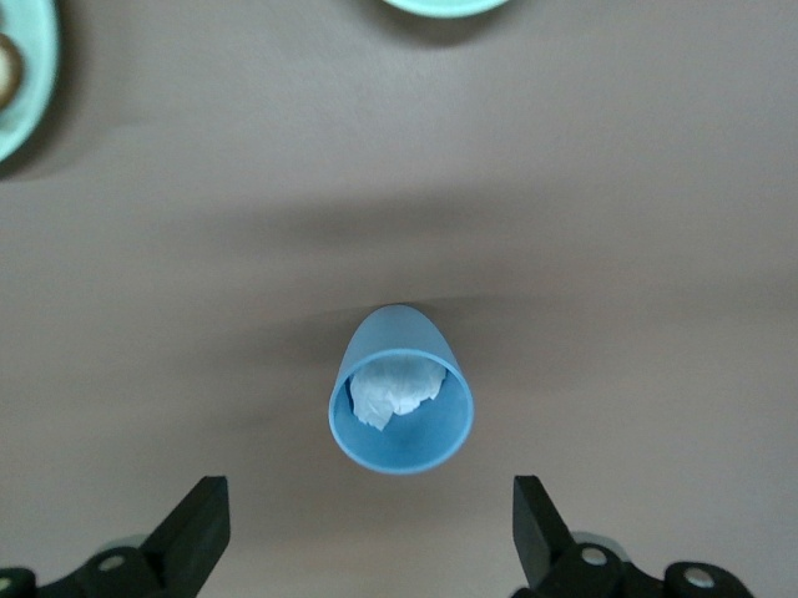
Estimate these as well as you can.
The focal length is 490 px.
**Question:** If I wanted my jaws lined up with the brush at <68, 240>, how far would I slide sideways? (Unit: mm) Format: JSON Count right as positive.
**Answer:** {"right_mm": null}

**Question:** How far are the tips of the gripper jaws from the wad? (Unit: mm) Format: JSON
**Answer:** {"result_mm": 151}

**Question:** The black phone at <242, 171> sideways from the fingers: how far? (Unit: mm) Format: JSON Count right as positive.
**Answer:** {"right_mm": null}

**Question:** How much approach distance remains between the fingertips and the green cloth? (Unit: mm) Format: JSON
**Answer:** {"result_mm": null}

